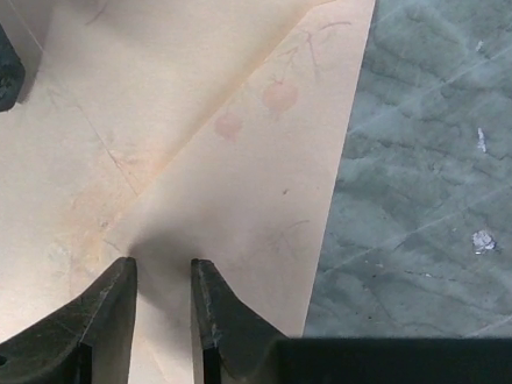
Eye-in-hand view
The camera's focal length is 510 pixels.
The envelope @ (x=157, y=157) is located 3.3cm from the end effector's fingertips.
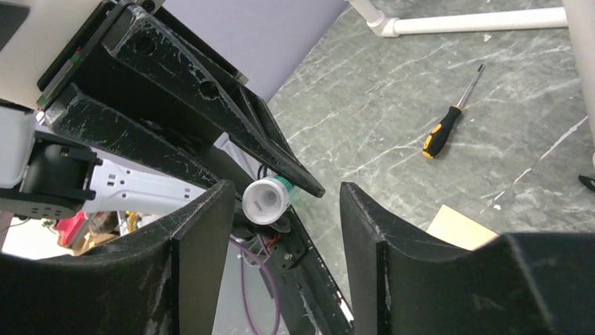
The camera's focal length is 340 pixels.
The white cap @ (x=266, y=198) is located 2.2cm from the end effector's fingertips.
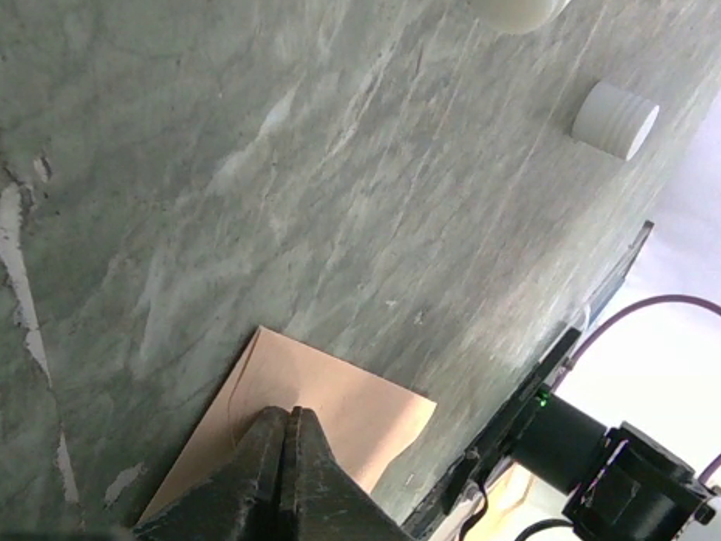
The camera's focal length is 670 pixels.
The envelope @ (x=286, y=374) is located 1.1cm from the end effector's fingertips.
